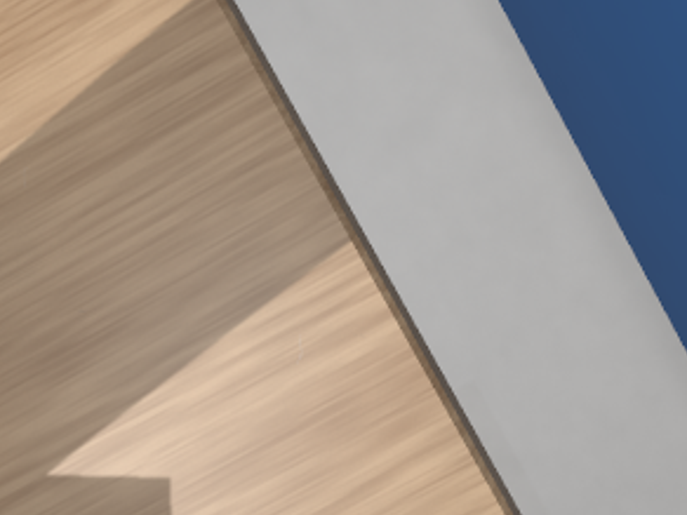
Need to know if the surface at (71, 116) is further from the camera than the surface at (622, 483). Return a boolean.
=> false
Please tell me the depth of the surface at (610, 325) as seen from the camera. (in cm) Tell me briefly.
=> Around 106.1 centimetres.
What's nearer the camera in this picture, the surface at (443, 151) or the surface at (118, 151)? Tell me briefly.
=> The surface at (118, 151) is closer to the camera.
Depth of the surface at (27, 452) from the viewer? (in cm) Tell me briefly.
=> Approximately 23.4 centimetres.
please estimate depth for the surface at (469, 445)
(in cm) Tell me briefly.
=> 22.4 centimetres.
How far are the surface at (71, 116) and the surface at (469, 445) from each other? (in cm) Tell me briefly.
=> My estimate is 14.3 centimetres.
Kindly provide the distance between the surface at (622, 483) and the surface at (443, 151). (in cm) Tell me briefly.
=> Looks like 51.1 centimetres.
